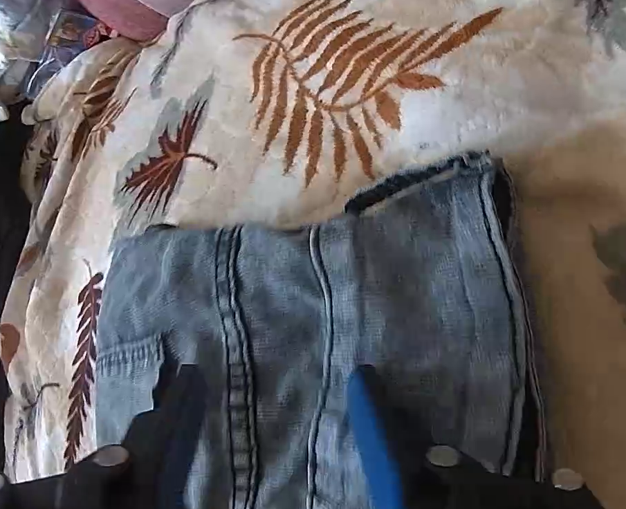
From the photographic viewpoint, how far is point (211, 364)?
15.8cm

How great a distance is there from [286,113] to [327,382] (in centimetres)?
16.1

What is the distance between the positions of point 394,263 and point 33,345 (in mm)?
414

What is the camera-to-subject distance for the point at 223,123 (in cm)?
27.5

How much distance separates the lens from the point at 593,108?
124mm

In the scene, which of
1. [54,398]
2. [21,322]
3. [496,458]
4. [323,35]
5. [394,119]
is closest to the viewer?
[496,458]

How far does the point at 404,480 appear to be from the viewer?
3.01 inches

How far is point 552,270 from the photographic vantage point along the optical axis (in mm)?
126

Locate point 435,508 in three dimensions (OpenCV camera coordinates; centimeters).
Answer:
(2.5, 4.9, 7.0)

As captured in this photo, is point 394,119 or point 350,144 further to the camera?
point 350,144

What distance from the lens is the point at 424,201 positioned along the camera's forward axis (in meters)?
0.126

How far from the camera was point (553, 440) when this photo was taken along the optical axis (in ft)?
0.370

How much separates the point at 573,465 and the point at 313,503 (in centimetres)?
8.7

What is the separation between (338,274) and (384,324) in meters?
0.023

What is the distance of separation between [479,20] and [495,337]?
0.138 m

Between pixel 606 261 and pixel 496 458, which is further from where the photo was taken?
pixel 606 261

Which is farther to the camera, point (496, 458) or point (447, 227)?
point (447, 227)

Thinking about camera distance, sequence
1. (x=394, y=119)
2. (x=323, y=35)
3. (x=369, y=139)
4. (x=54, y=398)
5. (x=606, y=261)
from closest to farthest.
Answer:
(x=606, y=261), (x=394, y=119), (x=369, y=139), (x=323, y=35), (x=54, y=398)

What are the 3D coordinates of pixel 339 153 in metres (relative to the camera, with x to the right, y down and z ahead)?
(0.013, -0.049, 0.202)

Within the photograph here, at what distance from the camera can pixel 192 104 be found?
1.024ft

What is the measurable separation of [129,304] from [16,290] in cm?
38.9

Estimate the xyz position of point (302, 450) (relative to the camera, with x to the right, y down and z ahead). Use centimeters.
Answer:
(-0.2, 6.4, 12.9)

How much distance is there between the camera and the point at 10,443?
1.389 ft
